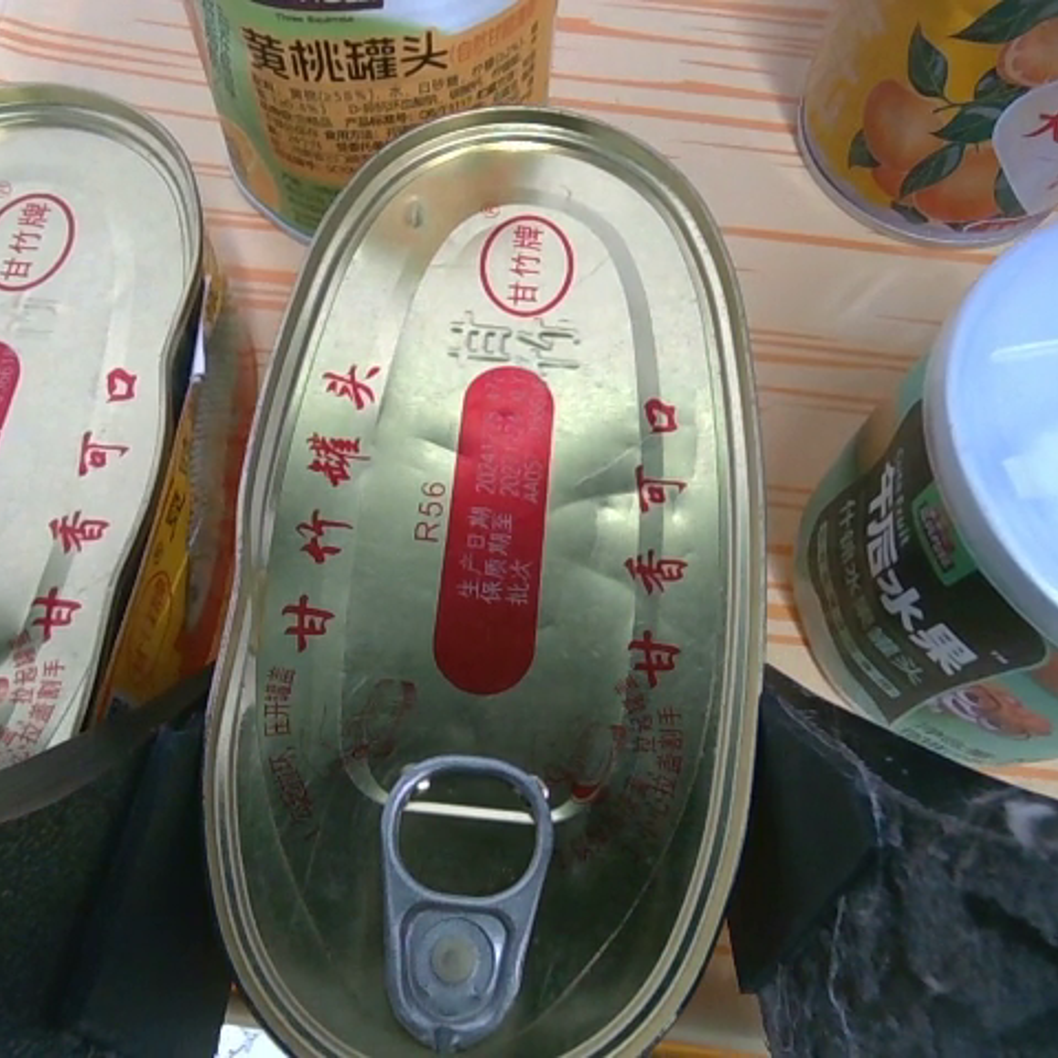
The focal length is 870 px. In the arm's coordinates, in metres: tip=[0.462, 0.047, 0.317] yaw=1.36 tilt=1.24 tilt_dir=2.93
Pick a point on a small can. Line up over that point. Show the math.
Small can: pixel (953, 115)
Where the gripper would land: (488, 646)
Offset right in the picture ~ 0.089 m
Offset up in the picture ~ 0.098 m
Picture right, in the arm's axes = (cos(yaw), sin(yaw)) = (cos(1.36), sin(1.36)) = (0.209, 0.978)
Picture up, in the arm's axes = (-sin(yaw), cos(yaw)) = (-0.978, 0.209)
Move = offset right * picture right + offset up * picture up = 0.089 * (0.209, 0.978) + 0.098 * (-0.978, 0.209) = (-0.077, 0.108) m
Goal = tip + move = (0.462, 0.047) + (-0.077, 0.108) = (0.385, 0.155) m
Length of the move = sqrt((-0.077)**2 + 0.108**2) = 0.133 m
Already lined up (within 0.02 m)? 0.133 >= 0.02, so no
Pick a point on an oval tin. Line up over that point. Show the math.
Oval tin: pixel (501, 534)
Where the gripper would land: (488, 646)
Offset right in the picture ~ 0.003 m
Offset up in the picture ~ 0.002 m
Picture right, in the arm's axes = (cos(yaw), sin(yaw)) = (cos(1.36), sin(1.36)) = (0.209, 0.978)
Picture up, in the arm's axes = (-sin(yaw), cos(yaw)) = (-0.978, 0.209)
Move = offset right * picture right + offset up * picture up = 0.003 * (0.209, 0.978) + 0.002 * (-0.978, 0.209) = (-0.001, 0.003) m
Goal = tip + move = (0.462, 0.047) + (-0.001, 0.003) = (0.461, 0.050) m
Length of the move = sqrt((-0.001)**2 + 0.003**2) = 0.003 m
Already lined up (within 0.02 m)? 0.003 < 0.02, so yes
